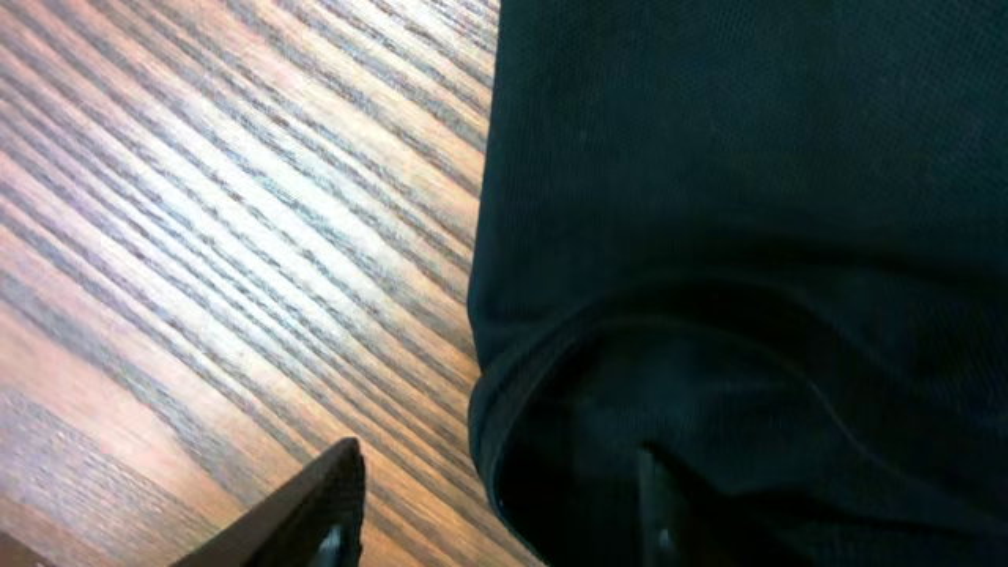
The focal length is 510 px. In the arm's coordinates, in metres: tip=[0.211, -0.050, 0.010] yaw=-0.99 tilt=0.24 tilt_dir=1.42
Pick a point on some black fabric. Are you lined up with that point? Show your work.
Black fabric: pixel (741, 292)
Going straight down, the gripper lands at: (506, 445)
Error right in the picture ≈ 0.042 m
Error up in the picture ≈ 0.032 m
Picture right, in the arm's axes = (cos(yaw), sin(yaw)) = (cos(-0.99), sin(-0.99)) = (0.549, -0.836)
Picture up, in the arm's axes = (-sin(yaw), cos(yaw)) = (0.836, 0.549)
Move = error right · picture right + error up · picture up = 0.042 · (0.549, -0.836) + 0.032 · (0.836, 0.549) = (0.050, -0.018) m
New position = tip + move = (0.211, -0.050) + (0.050, -0.018) = (0.261, -0.068) m
Length of the move = √(0.050² + (-0.018)²) = 0.053 m
Lined up (within 0.02 m)? 0.053 ≥ 0.02, so no
